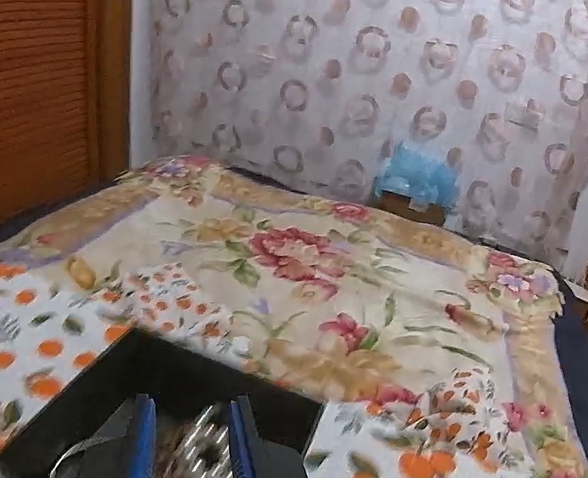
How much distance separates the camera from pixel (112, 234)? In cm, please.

Maybe 95 cm.

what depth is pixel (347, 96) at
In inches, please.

76 in from the camera.

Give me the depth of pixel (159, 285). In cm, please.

About 84 cm from the camera.

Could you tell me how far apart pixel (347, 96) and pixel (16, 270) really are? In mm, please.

About 1798 mm.

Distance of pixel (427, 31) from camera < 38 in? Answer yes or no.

No

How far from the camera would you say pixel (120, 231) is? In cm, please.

Depth: 98 cm.

